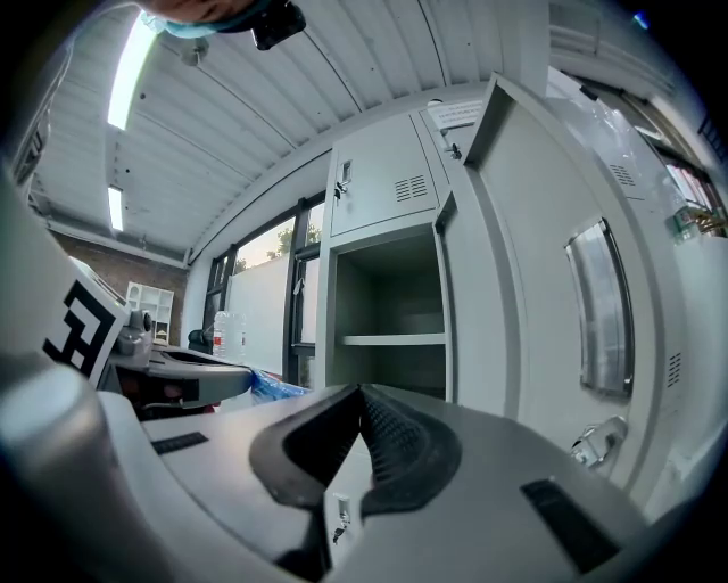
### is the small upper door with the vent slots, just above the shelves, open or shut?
that upper door is shut.

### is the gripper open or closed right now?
it's open just a little, with a narrow gap between the black finger pads.

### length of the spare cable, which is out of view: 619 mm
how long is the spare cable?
the spare cable is 619 mm long.

### Estimate depth: the open locker seen at column 391, row 306.
73.2 centimetres.

### Say the depth of pixel column 487, row 261.
14.8 centimetres.

### Where along the depth axis is pixel column 284, row 230, counting from the camera?
182.6 centimetres.

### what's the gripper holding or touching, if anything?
nothing that i can see

### does pixel column 411, row 309 sit further than 40 centimetres away from the lens
True or false?
True.

